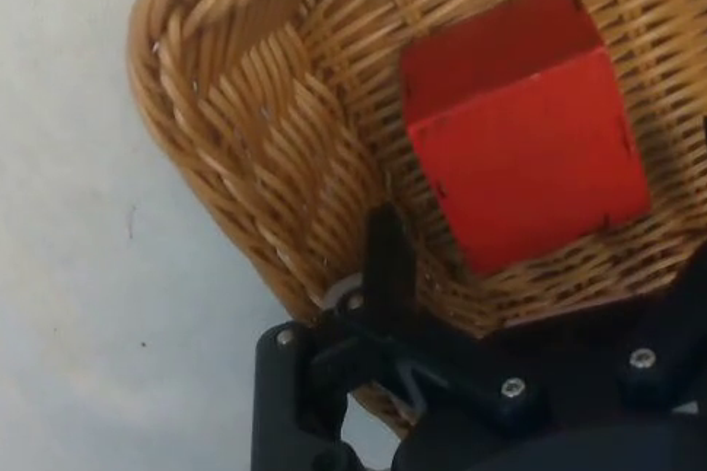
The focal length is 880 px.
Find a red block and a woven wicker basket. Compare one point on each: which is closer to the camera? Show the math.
Red block: at (518, 124), depth ≈ 20.9 cm
Woven wicker basket: at (268, 34), depth ≈ 23.5 cm
Comparison: 20.9 < 23.5
Closer: red block
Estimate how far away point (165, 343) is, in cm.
33.5
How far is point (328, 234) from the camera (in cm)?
25.2
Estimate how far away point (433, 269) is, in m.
0.295
